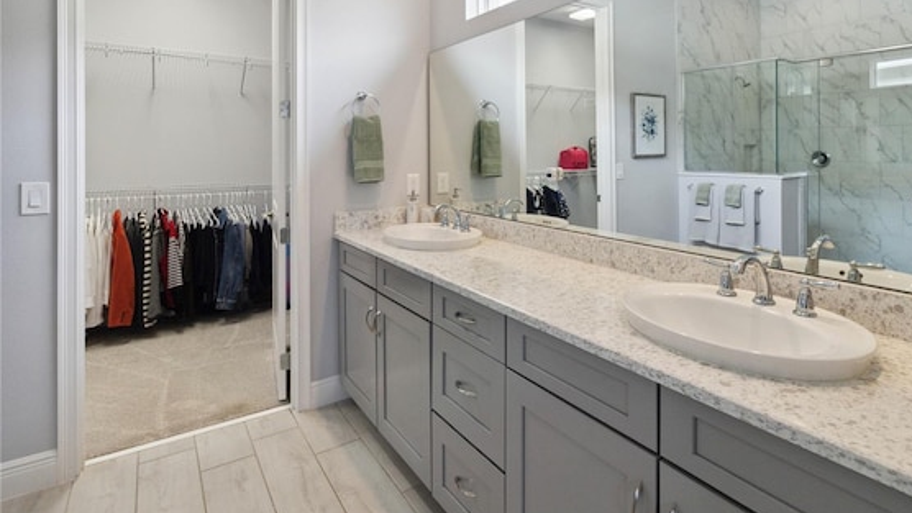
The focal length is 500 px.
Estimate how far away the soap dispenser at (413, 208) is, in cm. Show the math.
Opposite edges: (413, 189), (413, 223)
Real size ≈ 18.4 cm
Size in pixels = 223 - 189 = 34 px
Distance = focal length · real size / size in pixels = 500 · 18.4 / 34 = 270.6 cm
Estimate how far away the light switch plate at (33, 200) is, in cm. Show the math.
Opposite edges: (35, 181), (35, 215)
Real size ≈ 12.4 cm
Size in pixels = 215 - 181 = 34 px
Distance = focal length · real size / size in pixels = 500 · 12.4 / 34 = 182.4 cm
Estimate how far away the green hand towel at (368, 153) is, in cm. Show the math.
Opposite edges: (364, 115), (367, 183)
Real size ≈ 34.2 cm
Size in pixels = √((367 - 364)² + (183 - 115)²) = 68 px
Distance = focal length · real size / size in pixels = 500 · 34.2 / 68 = 251.5 cm
